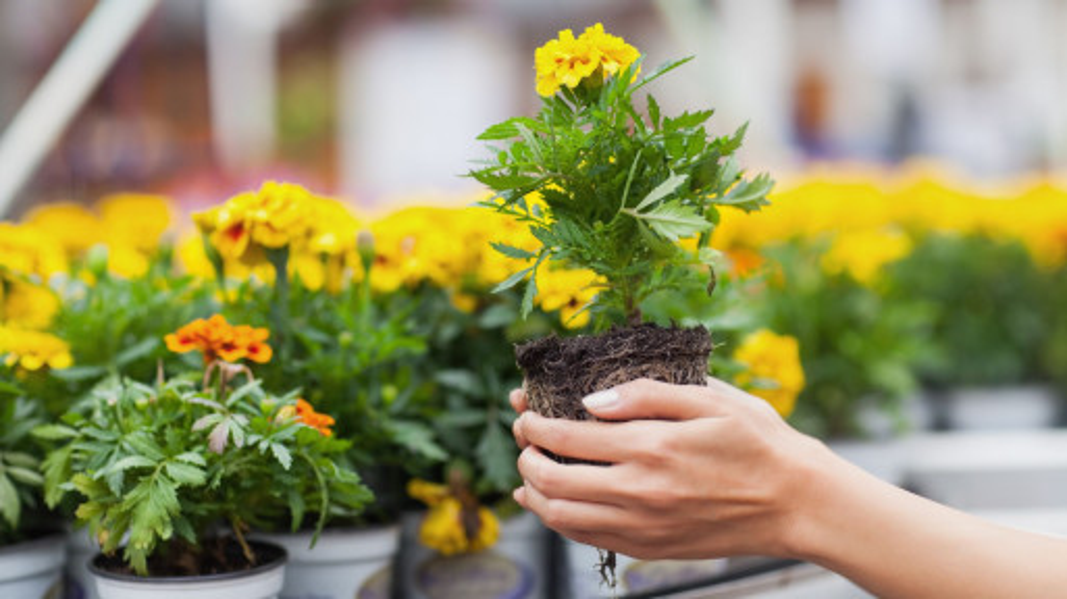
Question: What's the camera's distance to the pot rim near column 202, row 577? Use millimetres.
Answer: Approximately 852 mm.

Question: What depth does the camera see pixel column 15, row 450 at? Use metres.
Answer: Approximately 0.968 m.

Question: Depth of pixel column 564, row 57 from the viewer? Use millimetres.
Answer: Approximately 803 mm.

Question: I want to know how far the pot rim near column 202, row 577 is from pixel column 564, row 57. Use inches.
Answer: Approximately 12.5 in.

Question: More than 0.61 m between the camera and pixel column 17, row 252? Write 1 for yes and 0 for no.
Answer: 1

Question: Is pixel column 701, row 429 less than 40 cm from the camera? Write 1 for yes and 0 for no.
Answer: 0

